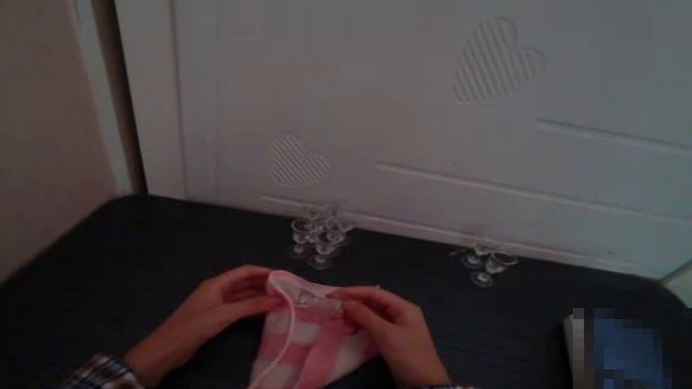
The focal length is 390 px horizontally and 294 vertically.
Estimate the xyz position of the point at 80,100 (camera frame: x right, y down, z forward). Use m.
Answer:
(-0.277, -0.130, 0.400)

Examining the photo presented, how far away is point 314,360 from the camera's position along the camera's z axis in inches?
12.98

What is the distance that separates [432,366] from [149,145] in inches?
17.55

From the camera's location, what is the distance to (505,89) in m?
0.393

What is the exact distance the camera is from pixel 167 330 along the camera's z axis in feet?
0.946

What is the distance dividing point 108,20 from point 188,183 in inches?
9.85

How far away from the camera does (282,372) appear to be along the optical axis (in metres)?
0.308

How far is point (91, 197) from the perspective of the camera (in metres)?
0.470

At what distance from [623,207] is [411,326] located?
1.094 feet

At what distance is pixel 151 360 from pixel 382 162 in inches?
13.73

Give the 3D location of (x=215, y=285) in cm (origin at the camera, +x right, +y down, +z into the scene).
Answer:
(-11.4, 10.6, 32.9)

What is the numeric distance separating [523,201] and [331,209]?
9.17 inches

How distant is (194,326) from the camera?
0.976 feet

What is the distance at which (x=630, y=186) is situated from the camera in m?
0.453

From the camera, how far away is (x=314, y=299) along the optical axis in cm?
34.8

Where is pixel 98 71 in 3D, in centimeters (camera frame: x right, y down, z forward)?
(-25.9, -17.1, 40.5)

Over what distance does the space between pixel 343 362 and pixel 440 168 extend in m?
0.293

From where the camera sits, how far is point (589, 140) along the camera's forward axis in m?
0.424
